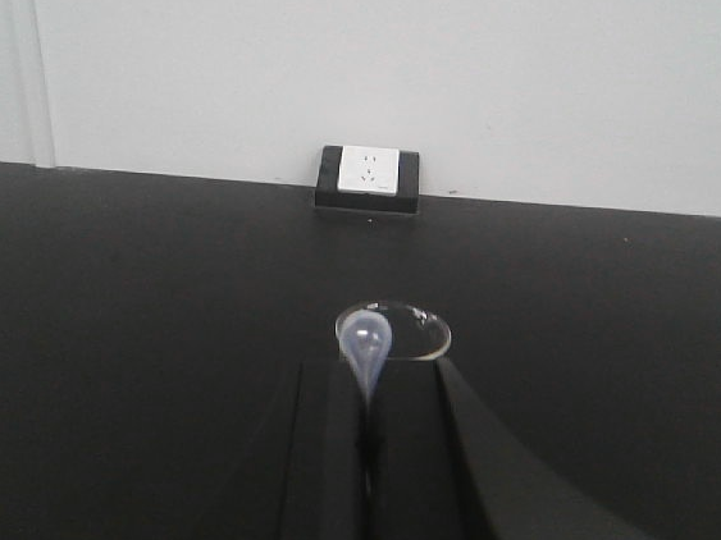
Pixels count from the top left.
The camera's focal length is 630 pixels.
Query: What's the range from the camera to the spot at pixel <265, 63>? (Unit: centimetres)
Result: 91.1 centimetres
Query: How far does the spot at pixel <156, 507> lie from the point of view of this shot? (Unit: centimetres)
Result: 39.4 centimetres
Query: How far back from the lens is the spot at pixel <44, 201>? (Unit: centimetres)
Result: 85.1 centimetres
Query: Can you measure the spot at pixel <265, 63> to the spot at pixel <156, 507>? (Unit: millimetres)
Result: 683 millimetres
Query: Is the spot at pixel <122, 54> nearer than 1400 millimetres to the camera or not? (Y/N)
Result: Y
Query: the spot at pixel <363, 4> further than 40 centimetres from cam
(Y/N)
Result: Y
